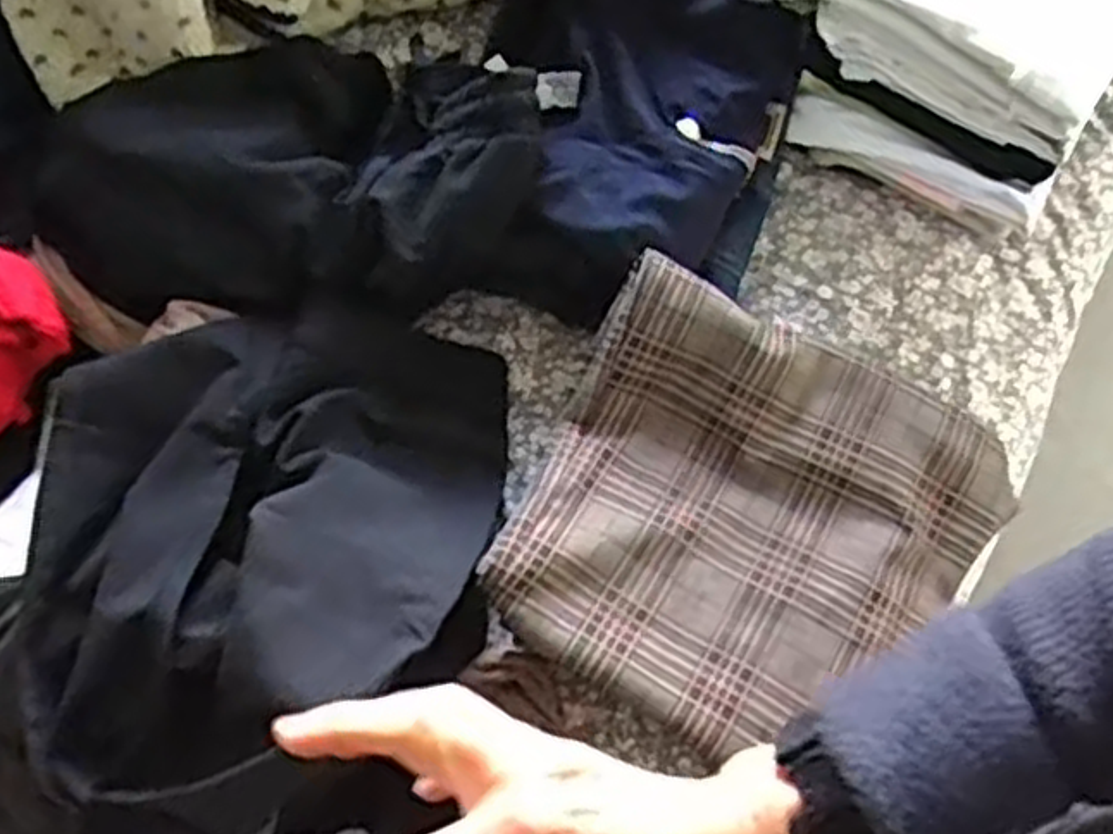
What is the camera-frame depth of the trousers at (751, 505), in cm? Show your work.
Opposite edges: (571, 405), (948, 605)
True size parallel to the image plane: about 28.4 cm
Size in pixels = sqrt((948 - 571)^2 + (605 - 405)^2) = 427 px
Focal length: about 1140 px
Depth = focal length * true size / size in pixels = 1140 * 28.4 / 427 = 75.8 cm
